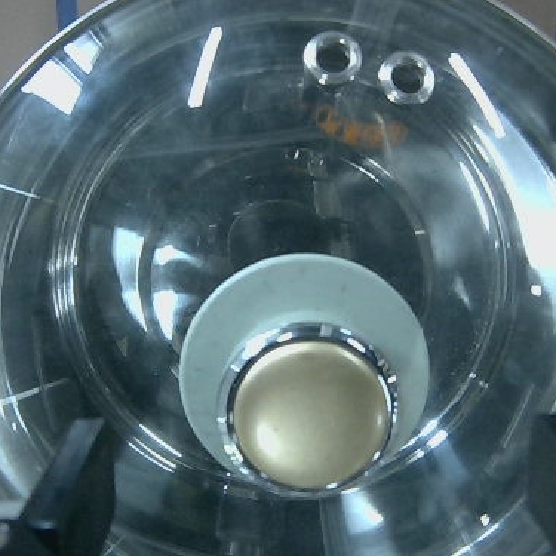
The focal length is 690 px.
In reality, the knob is 38 mm wide.
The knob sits 160 mm from the camera.
